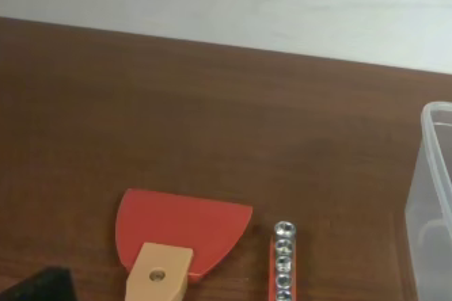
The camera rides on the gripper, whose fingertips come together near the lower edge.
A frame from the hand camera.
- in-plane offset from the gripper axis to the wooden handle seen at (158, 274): left: 8.0 centimeters / down: 12.9 centimeters
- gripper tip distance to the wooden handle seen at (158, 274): 20.4 centimeters
